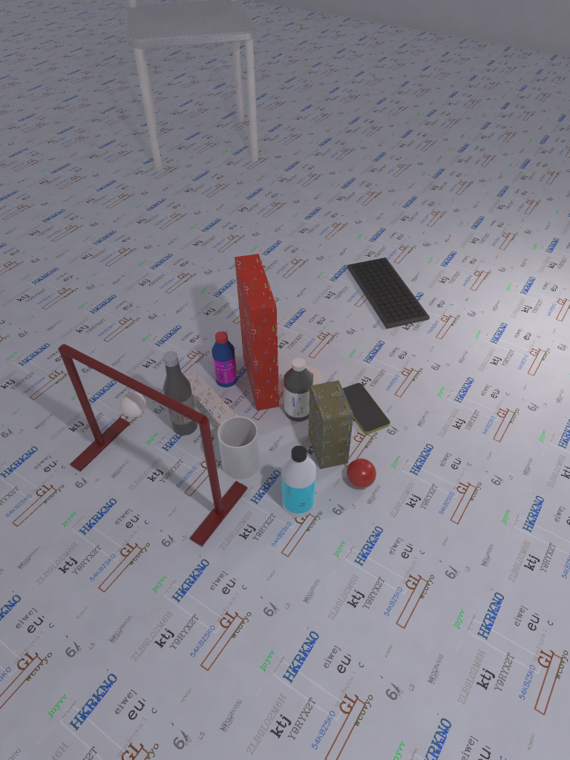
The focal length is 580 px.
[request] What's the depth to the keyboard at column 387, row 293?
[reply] 1.69 m.
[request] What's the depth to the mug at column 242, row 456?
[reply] 1.22 m.
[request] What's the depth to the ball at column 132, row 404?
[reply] 1.09 m.
